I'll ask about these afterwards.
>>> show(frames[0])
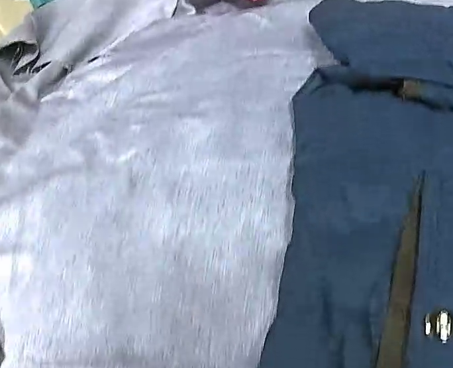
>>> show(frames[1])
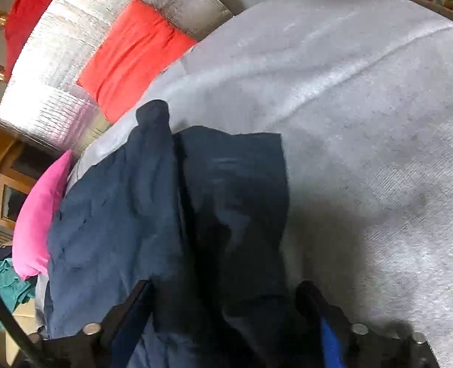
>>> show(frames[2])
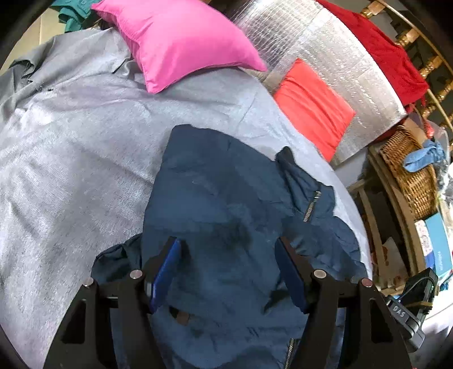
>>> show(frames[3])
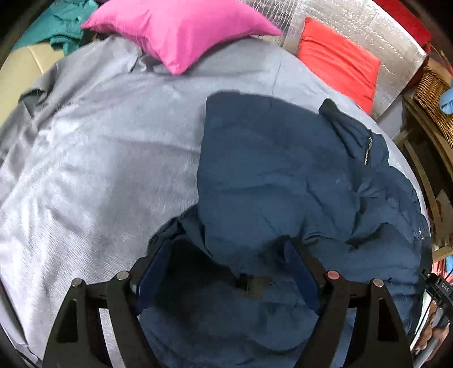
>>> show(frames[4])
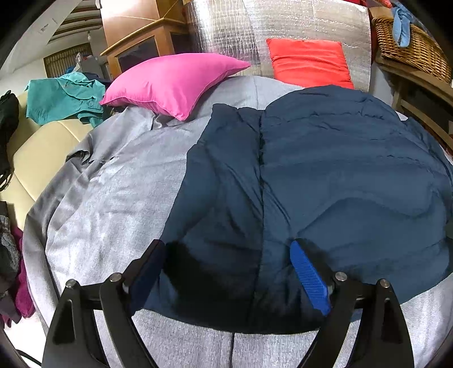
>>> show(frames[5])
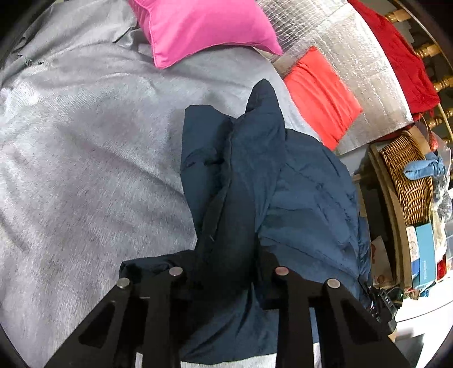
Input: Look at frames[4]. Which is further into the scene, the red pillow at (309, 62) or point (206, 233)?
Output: red pillow at (309, 62)
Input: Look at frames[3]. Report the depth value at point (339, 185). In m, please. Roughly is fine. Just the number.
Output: 0.13
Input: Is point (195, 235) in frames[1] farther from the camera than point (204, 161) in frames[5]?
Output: No.
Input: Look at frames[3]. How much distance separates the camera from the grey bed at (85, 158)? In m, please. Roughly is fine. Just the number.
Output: 0.15
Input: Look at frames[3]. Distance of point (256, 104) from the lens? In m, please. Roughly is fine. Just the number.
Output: 0.19
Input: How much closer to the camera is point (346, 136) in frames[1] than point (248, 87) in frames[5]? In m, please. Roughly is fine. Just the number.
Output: 0.19
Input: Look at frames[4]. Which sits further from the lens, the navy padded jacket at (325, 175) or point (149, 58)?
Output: point (149, 58)
